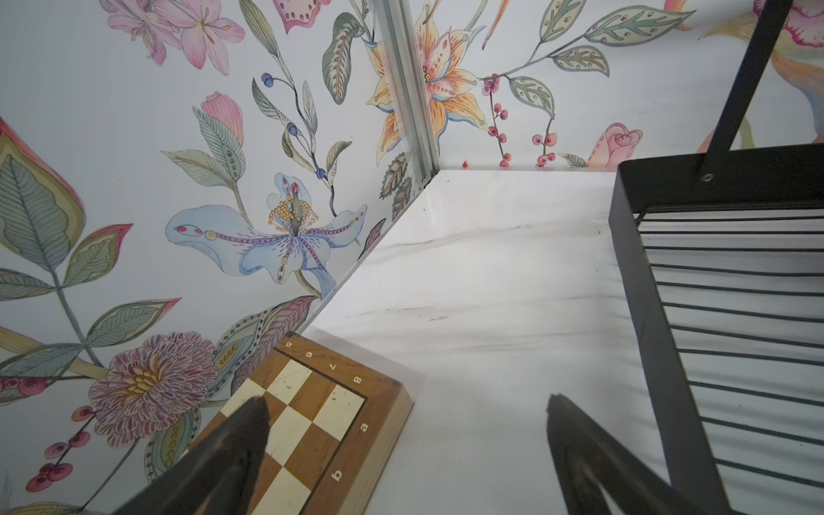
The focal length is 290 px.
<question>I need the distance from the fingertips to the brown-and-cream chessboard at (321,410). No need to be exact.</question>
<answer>5 inches</answer>
